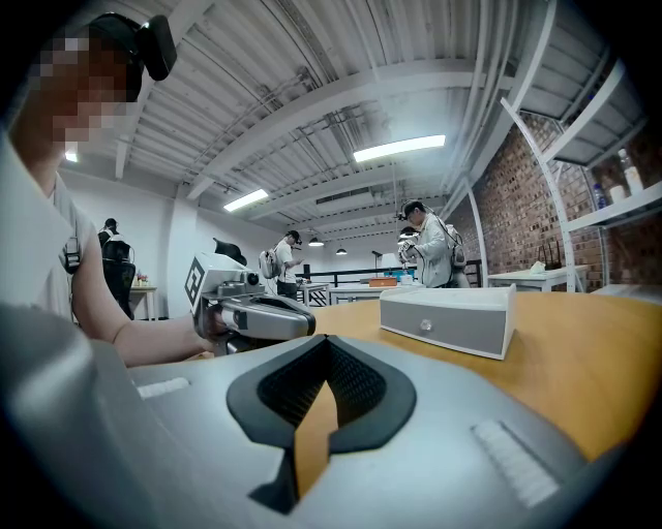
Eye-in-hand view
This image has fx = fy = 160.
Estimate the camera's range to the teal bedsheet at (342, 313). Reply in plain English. This photo doesn't show any teal bedsheet.
How distant is the surface at (439, 224) from the surface at (458, 344)? Reply in plain English. Estimated: 49.2in.
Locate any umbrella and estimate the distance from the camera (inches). I can't tell, because I don't see any umbrella.
Quick one: depth of the surface at (414, 208)? Reply in plain English. It's about 54.2in away.
What depth does the camera see the box at (447, 318) at? Reply in plain English. Approximately 10.6in.
